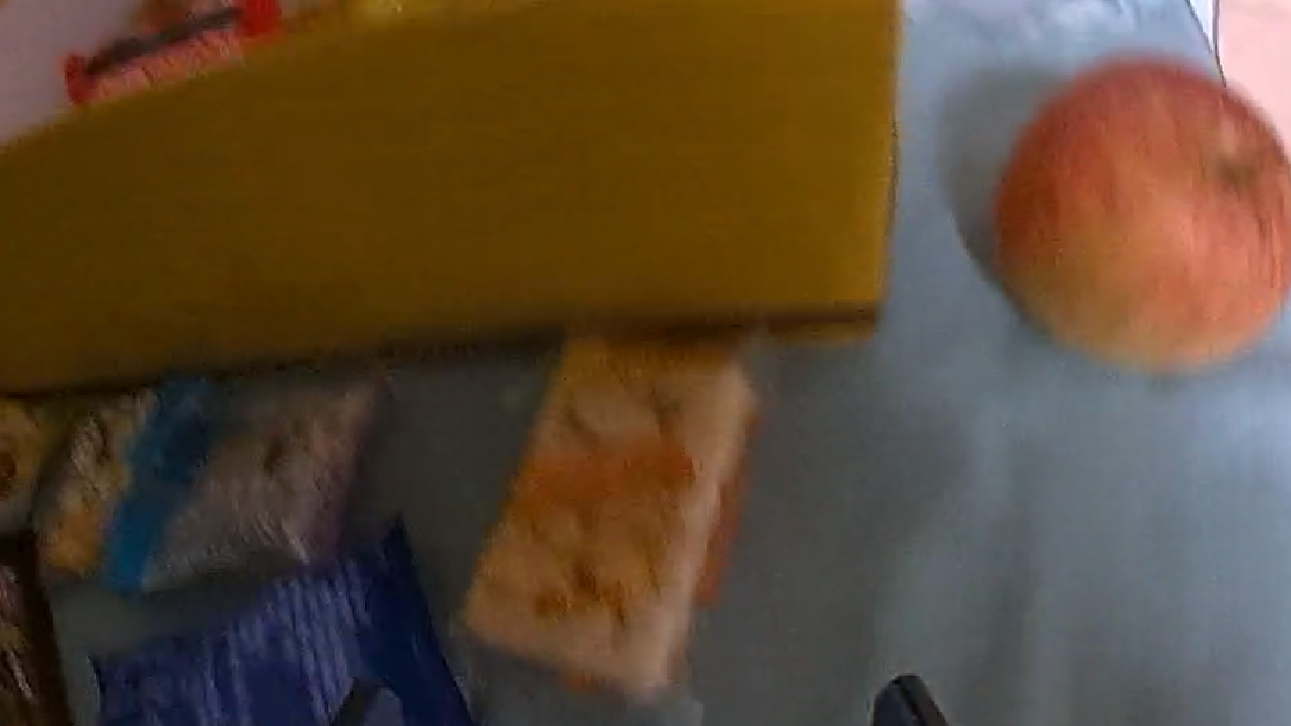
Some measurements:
- From the camera's view, which side of the red-yellow apple should I push, right or left, to slide it toward the red pack at 175,46?
- Right
- To stretch a string straight from the camera to one object, which needs the longer string, the red pack at 175,46 or the red-yellow apple?
- The red pack
- A person stands in front of the camera, facing it. Which of their hands, right or left, is farther from the blue pack at 299,705?
- Left
- Putting the blue pack at 299,705 and the red-yellow apple in a lunchbox without changing their sideways order in the image, on which side does the red-yellow apple end up: left or right?
- Right
- Suppose two copies of the yellow box at 405,152 slid sideways at the same speed in opposite directions. Which way, left or right, is the one that exits the photo first going?
- Left
- Which side of the orange-and-white pack at 603,525 is the midpoint between the red pack at 175,46 and the orange-and-white pack at 603,525, left or right?
- Left
